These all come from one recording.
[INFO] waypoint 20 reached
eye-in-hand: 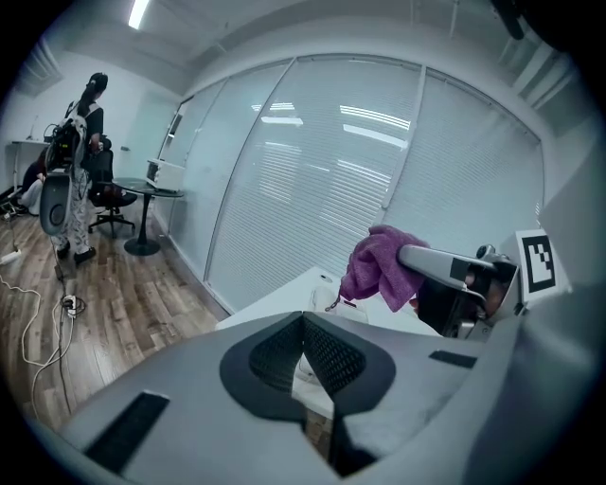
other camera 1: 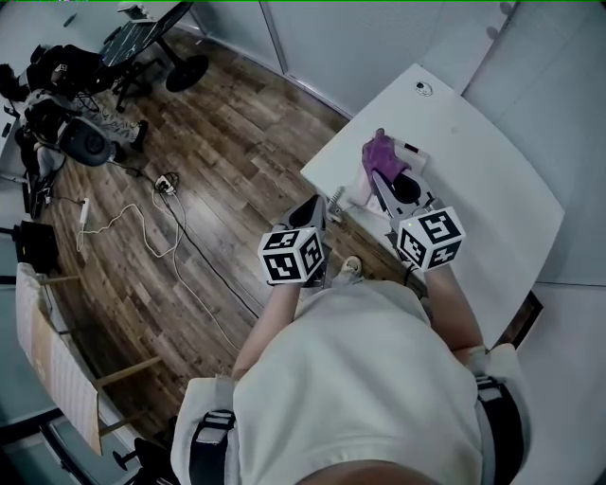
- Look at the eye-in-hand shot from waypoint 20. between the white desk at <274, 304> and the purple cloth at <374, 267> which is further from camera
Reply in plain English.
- In terms of distance to the camera, between the white desk at <274, 304> and the purple cloth at <374, 267> the larger belongs to the white desk.
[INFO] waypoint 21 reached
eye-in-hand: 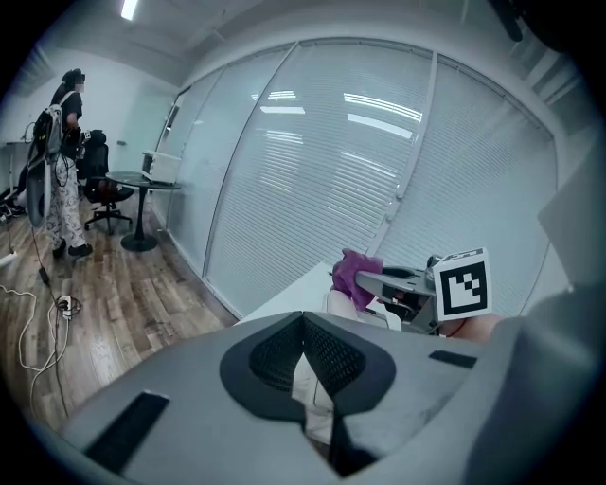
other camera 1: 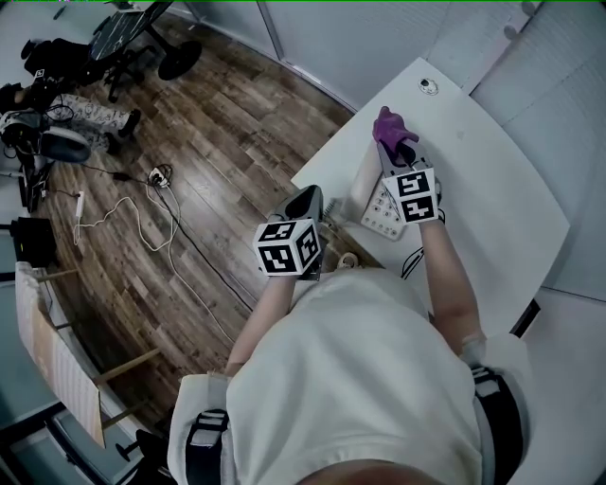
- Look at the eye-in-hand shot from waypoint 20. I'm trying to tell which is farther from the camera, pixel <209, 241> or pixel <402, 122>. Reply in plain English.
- Of pixel <209, 241> and pixel <402, 122>, the one sitting further away is pixel <209, 241>.
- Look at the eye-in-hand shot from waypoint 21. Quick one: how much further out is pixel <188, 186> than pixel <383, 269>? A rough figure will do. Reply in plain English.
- How much farther pixel <188, 186> is than pixel <383, 269> from the camera: 0.99 metres.
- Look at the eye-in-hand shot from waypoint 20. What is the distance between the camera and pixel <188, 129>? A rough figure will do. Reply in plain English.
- In camera coordinates, pixel <188, 129> has a depth of 1.45 metres.
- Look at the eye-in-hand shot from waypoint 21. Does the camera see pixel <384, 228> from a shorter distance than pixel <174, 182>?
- Yes
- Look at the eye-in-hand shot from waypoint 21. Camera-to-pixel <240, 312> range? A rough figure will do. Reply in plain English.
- In camera coordinates, pixel <240, 312> has a depth of 1.02 metres.
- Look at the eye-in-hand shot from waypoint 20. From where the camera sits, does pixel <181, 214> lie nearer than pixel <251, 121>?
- No
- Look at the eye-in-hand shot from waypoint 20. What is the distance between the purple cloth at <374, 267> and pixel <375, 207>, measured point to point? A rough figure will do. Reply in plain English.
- The vector from the purple cloth at <374, 267> to pixel <375, 207> has a length of 0.60 metres.
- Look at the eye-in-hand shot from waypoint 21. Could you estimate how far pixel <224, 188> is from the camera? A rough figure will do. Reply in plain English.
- The distance between the camera and pixel <224, 188> comes out to 0.98 metres.
